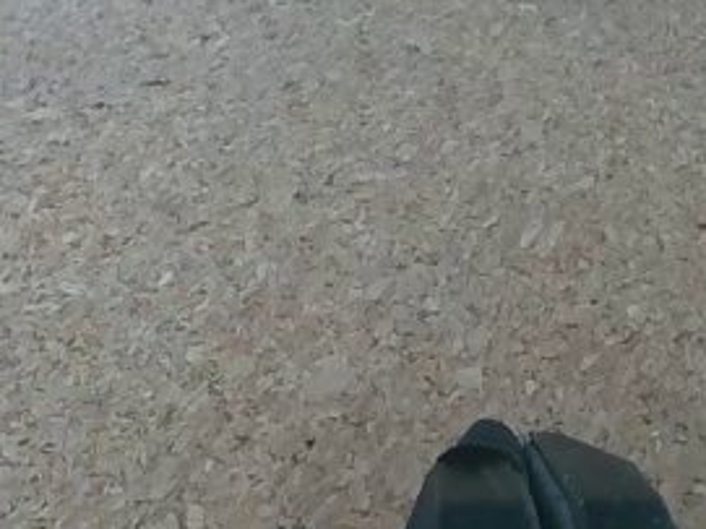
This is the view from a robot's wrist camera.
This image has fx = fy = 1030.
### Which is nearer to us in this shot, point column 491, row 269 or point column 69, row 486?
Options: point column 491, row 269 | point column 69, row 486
point column 69, row 486

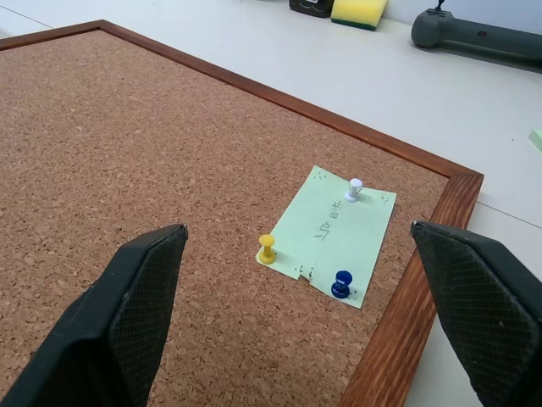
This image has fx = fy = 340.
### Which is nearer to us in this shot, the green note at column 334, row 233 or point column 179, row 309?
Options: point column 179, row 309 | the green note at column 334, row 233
point column 179, row 309

